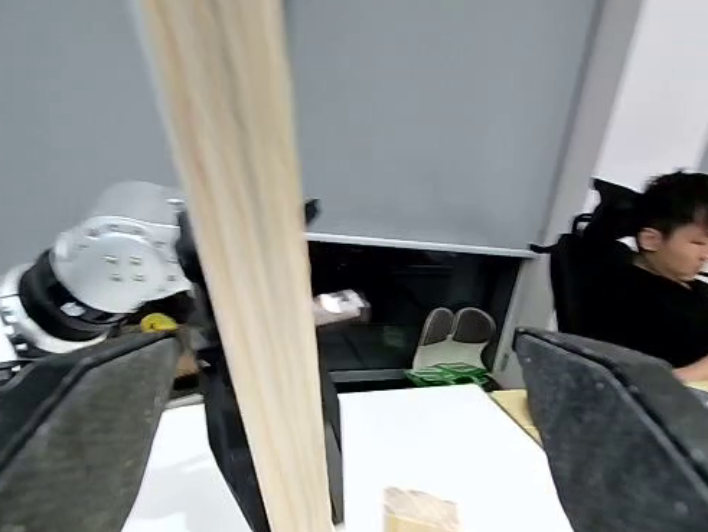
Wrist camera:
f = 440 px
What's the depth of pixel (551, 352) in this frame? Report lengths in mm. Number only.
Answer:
84
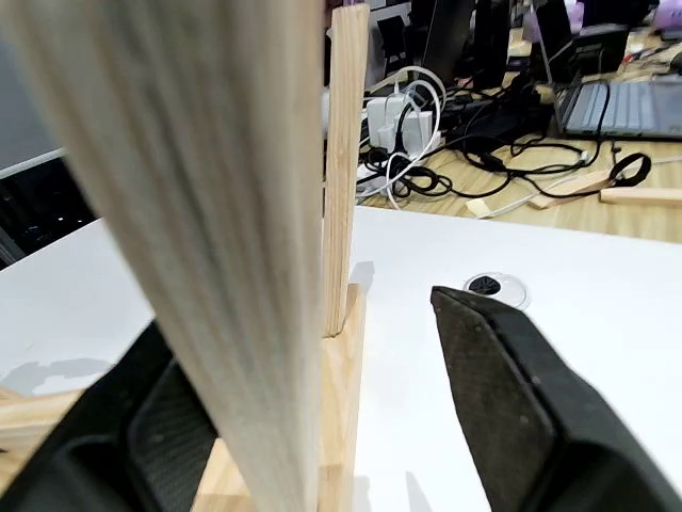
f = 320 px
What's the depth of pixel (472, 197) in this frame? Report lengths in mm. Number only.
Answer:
469
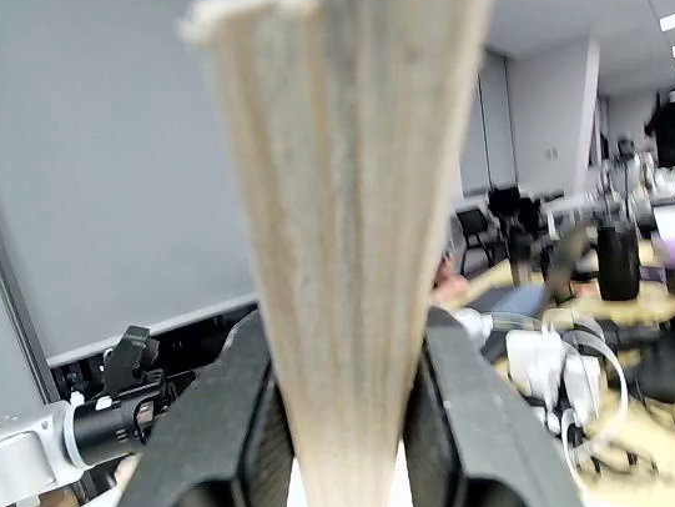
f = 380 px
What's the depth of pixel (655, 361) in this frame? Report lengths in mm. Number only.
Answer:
588
